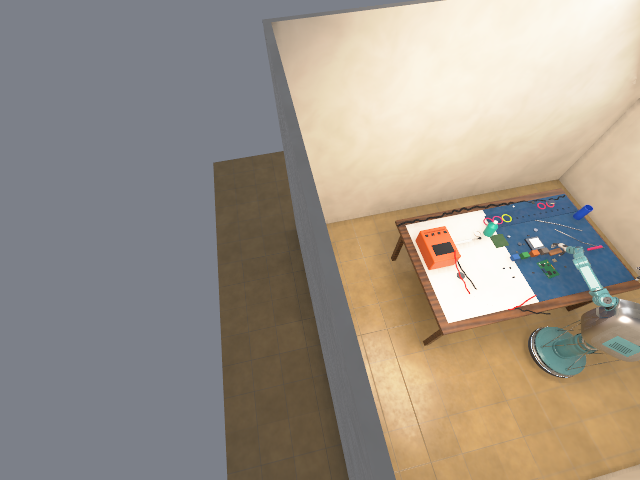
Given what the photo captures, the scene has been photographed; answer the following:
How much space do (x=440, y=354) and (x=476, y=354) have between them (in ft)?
1.229

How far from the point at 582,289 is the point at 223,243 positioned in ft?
12.493

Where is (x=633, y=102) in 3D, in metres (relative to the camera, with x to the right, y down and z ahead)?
(3.412, -1.497, 3.196)

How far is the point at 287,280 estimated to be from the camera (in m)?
3.537

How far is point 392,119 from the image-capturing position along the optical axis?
2688mm

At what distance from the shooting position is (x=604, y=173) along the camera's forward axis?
143.08 inches

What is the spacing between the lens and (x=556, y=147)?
11.786ft

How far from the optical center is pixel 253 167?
448.5 centimetres

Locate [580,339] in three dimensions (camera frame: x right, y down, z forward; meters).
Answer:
(2.252, 0.860, 2.539)

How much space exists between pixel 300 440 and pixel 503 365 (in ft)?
7.101

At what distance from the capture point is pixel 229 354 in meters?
3.123

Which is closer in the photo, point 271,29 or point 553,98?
point 271,29

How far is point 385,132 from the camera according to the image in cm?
280.2

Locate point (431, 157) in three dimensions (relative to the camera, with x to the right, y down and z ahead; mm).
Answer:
(1235, -914, 3252)

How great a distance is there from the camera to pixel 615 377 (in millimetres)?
2943

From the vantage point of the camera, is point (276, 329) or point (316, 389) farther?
point (276, 329)

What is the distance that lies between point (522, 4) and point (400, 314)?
283.5cm

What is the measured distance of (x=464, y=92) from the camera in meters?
2.605

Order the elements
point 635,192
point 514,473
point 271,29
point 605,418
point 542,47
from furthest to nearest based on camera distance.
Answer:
point 635,192 > point 605,418 > point 514,473 > point 542,47 > point 271,29

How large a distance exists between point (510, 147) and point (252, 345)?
12.070 feet

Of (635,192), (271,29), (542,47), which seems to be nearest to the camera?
(271,29)

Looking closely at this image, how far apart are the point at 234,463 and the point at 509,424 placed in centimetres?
257.1

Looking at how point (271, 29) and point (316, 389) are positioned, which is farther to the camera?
point (316, 389)
